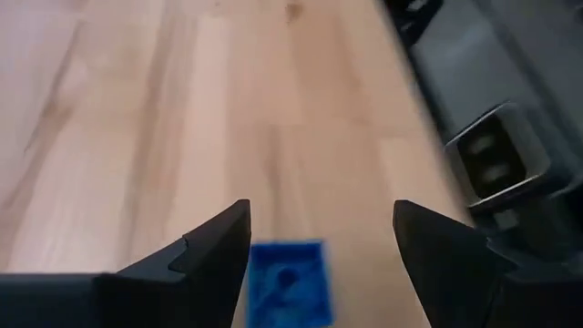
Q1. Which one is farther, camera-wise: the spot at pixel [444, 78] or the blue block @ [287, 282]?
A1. Farther: the spot at pixel [444, 78]

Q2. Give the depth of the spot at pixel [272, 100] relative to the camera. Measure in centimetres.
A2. That's 19.0 centimetres.

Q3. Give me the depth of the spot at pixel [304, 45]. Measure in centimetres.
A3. I'd say 22.7 centimetres.

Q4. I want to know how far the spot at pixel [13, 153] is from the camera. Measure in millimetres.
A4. Estimated at 137 millimetres.

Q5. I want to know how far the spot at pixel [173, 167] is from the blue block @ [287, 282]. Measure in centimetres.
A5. Close to 8.1 centimetres.

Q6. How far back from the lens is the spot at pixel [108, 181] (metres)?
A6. Looks like 0.141 metres.

